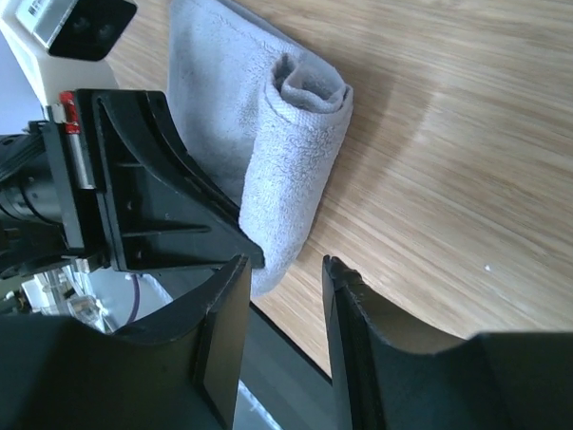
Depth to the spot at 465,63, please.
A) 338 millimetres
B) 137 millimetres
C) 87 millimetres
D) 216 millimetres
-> B)
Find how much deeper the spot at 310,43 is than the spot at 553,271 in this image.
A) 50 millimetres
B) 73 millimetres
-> A)
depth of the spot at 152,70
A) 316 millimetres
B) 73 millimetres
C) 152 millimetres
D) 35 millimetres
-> A)
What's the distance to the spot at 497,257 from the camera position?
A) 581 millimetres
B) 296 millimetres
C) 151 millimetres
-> C)
